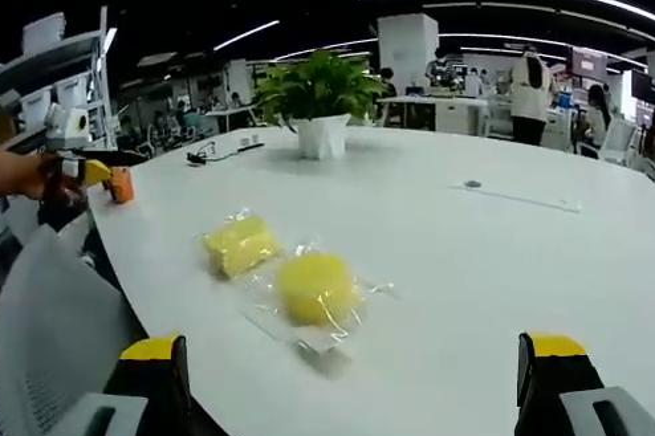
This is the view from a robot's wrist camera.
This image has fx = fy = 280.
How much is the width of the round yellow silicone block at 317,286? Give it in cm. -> 7.4 centimeters
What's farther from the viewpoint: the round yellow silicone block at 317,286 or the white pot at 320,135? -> the white pot
